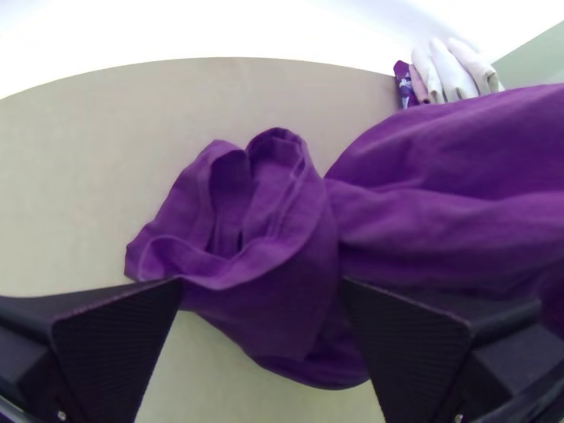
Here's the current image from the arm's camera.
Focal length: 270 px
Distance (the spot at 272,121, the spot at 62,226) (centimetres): 24.5
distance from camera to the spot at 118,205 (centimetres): 20.6
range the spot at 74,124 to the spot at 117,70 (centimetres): 7.9
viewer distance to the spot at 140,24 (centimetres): 26.0
